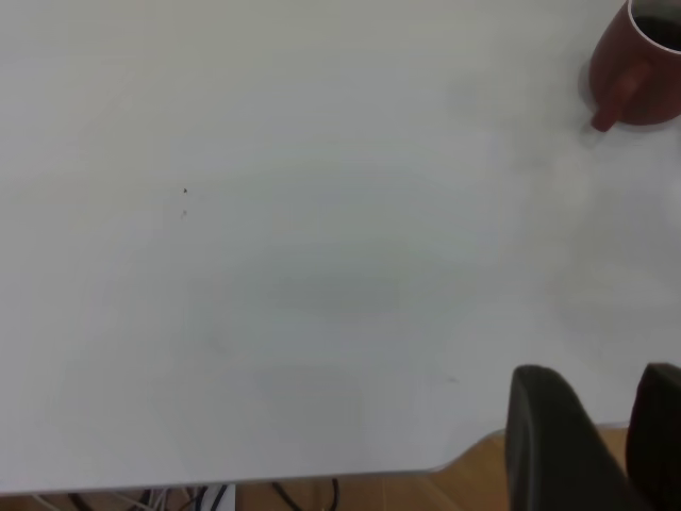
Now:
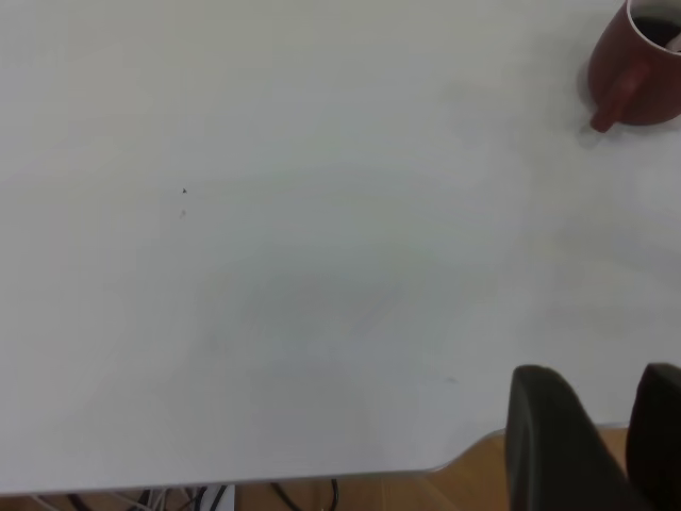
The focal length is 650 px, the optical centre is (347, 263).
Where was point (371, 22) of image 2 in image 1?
[372, 22]
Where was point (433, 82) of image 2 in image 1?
[434, 82]
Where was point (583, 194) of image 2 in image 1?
[584, 194]
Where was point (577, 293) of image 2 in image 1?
[577, 293]
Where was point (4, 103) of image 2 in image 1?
[5, 103]
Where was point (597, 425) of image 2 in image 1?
[597, 425]
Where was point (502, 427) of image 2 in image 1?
[503, 427]
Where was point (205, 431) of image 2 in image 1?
[205, 431]
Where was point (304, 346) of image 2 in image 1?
[304, 346]
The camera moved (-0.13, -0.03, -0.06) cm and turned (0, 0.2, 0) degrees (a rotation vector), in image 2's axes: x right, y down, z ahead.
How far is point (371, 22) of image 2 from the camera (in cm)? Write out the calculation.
Same point in image 1: (372, 22)
Lens distortion: small
With the camera's turn undone = (372, 22) rotated by (0, -0.2, 0) degrees = (370, 22)
Disparity in x = 370 - 371 = -1 px, too small to triangulate
Estimated depth: about 62.7 cm
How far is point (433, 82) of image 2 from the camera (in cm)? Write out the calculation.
Same point in image 1: (434, 82)
Lens distortion: small
With the camera's turn undone = (434, 82) rotated by (0, -0.2, 0) degrees = (432, 82)
Disparity in x = 432 - 433 = -1 px, too small to triangulate
Estimated depth: about 59.5 cm
